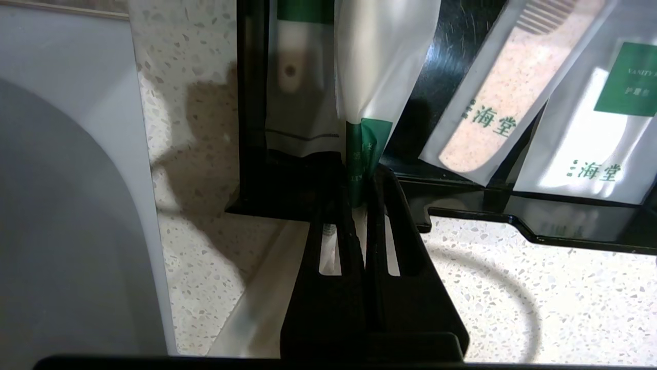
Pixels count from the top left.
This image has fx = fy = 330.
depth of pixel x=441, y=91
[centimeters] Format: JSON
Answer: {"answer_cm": 15}
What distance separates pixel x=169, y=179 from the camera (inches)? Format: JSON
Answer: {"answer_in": 8}
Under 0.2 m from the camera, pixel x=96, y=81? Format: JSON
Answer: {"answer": false}
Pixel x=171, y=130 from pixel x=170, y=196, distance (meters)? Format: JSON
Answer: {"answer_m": 0.04}
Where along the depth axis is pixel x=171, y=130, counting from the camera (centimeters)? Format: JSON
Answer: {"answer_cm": 18}
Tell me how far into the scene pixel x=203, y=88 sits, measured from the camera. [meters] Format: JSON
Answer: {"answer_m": 0.17}
